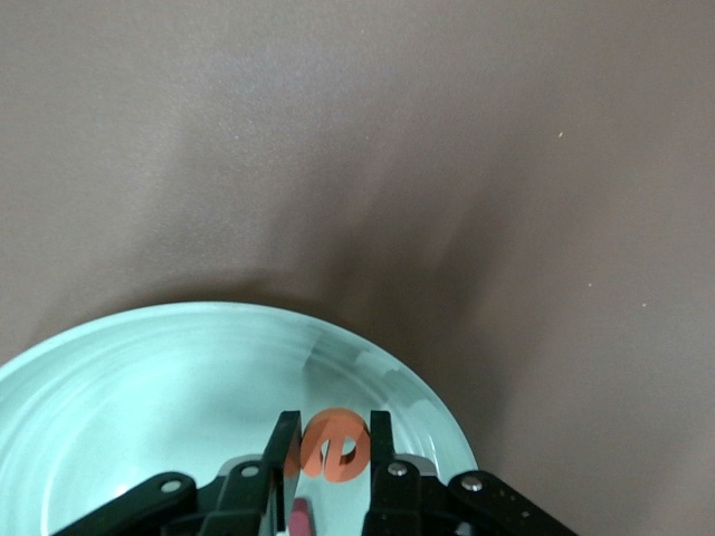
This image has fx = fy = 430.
<question>Between the spot at [67, 32] and the spot at [245, 503], which is further from where the shot was taken?</question>
<answer>spot at [67, 32]</answer>
<question>Distance of the spot at [67, 32] relative to the green plate seen at [134, 379] in cm? Just the number.</question>
<answer>11.7</answer>
<question>Can you estimate how far the spot at [385, 327] is from the spot at [377, 41] in cm? Just the number.</question>
<answer>10.4</answer>
<question>Distance of the spot at [385, 327] from the lens in cm? Just the number.</question>
<answer>17.0</answer>
<question>Estimate how far from the lens the spot at [377, 41] is. Report lengths in cm. Just the number.</question>
<answer>15.0</answer>
<question>Depth to the green plate seen at [134, 379], please. Report lengths in cm. Just the number.</question>
<answer>15.5</answer>
<question>Say how far the spot at [245, 503] is from the spot at [413, 487]. Report lengths in cm. Just the number.</question>
<answer>4.2</answer>
